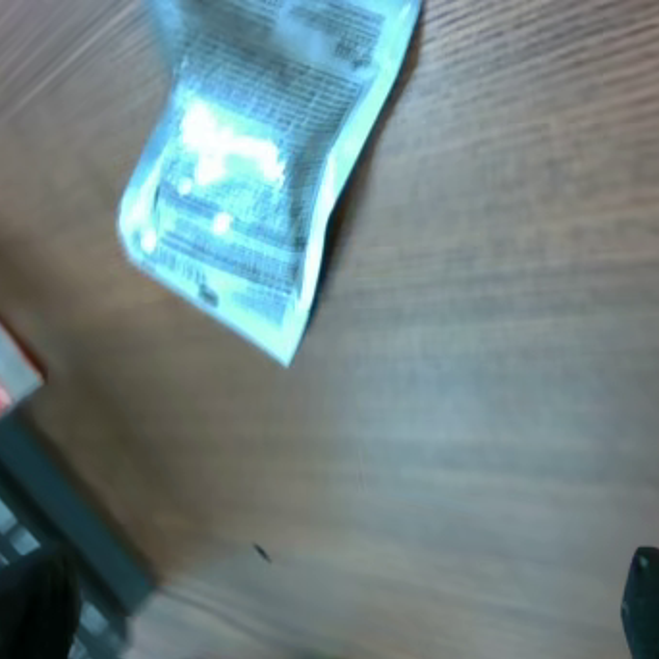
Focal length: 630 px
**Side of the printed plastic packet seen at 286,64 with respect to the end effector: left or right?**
left

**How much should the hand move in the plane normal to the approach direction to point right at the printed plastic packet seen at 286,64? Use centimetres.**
1.8 centimetres to the left, then 7.0 centimetres up

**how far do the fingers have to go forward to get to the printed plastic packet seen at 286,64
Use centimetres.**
11.0 centimetres

